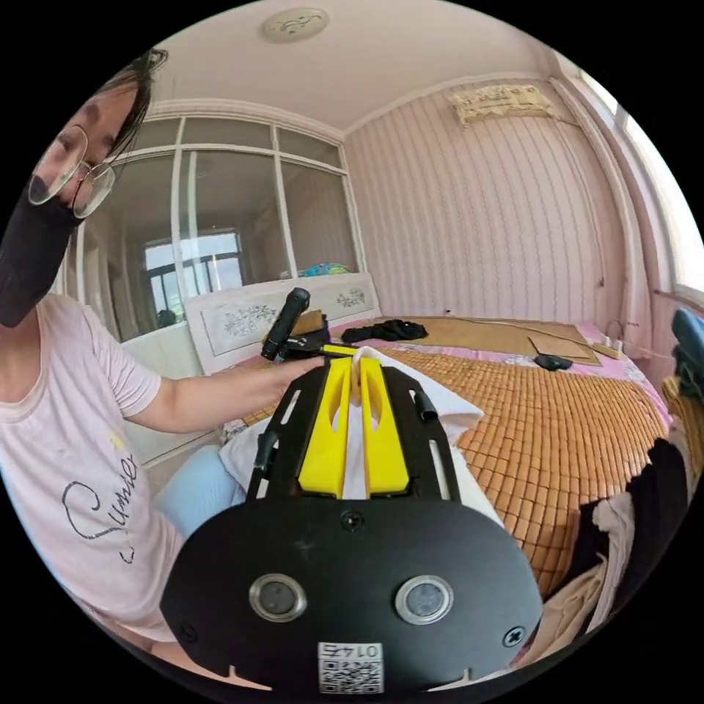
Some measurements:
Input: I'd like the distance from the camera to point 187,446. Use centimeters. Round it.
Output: 113 cm, roughly.
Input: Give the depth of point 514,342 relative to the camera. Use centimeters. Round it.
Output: It's roughly 87 cm from the lens.
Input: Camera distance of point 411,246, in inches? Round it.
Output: Its depth is about 66 in.
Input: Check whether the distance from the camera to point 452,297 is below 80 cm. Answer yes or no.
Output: no
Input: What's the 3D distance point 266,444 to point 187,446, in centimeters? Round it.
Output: Close to 171 cm.
